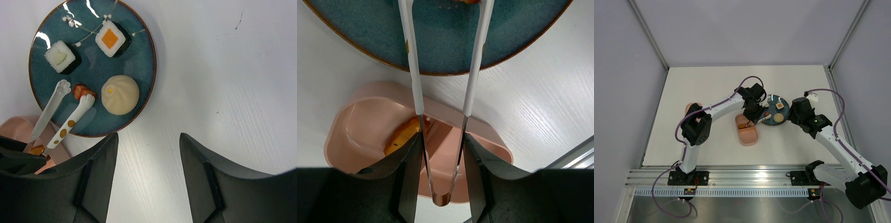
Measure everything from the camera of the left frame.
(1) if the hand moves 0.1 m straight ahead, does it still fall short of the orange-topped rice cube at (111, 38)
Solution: yes
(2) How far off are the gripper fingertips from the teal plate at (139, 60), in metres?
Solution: 0.157 m
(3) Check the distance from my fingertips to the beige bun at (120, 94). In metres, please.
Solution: 0.114 m
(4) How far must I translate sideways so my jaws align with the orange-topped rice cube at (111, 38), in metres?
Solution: 0.053 m left
